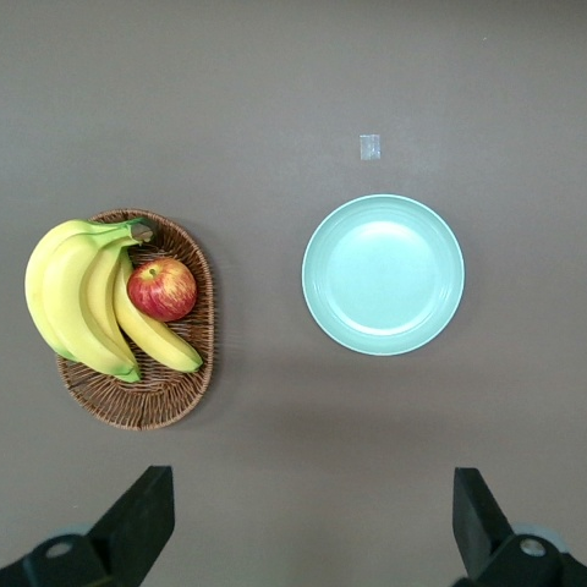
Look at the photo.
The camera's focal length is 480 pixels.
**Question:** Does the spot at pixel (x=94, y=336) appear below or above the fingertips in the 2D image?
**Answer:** Above

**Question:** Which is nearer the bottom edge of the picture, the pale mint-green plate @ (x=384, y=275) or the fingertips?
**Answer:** The fingertips

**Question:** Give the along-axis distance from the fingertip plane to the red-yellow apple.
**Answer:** 38.9 centimetres

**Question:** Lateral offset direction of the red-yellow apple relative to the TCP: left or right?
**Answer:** Left

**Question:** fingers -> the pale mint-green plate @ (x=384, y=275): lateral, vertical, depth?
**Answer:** Right 5.9 centimetres, up 5.3 centimetres and forward 44.1 centimetres

